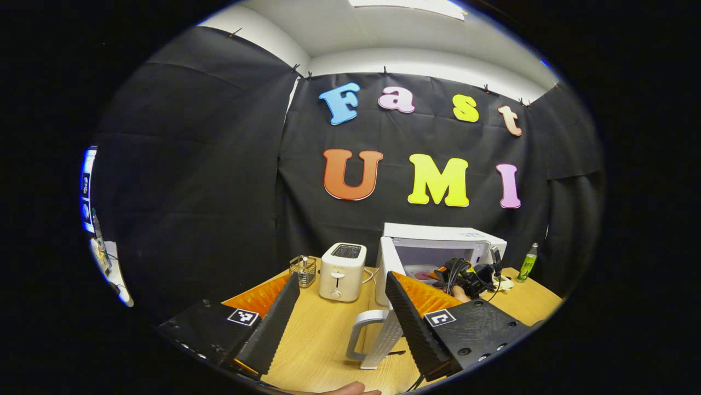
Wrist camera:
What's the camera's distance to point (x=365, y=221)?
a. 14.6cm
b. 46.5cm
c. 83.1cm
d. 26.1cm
c. 83.1cm

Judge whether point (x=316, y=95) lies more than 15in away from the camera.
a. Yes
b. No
a. Yes

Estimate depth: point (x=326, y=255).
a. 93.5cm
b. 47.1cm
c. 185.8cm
b. 47.1cm

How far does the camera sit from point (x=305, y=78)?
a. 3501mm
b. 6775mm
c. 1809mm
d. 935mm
d. 935mm

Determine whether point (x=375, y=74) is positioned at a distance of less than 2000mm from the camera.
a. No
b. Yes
b. Yes

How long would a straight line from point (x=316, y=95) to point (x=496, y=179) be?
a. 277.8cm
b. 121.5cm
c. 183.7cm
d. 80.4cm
b. 121.5cm

